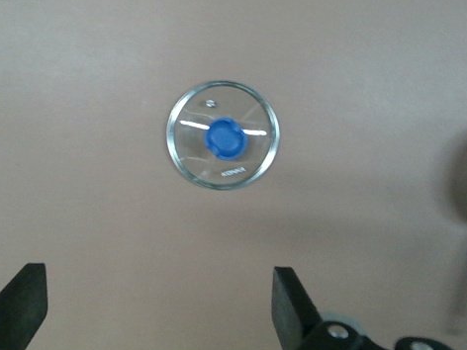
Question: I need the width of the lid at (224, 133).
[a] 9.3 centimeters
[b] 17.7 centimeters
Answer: b

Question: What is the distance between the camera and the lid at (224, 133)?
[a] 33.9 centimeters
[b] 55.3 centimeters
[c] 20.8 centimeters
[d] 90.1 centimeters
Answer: b

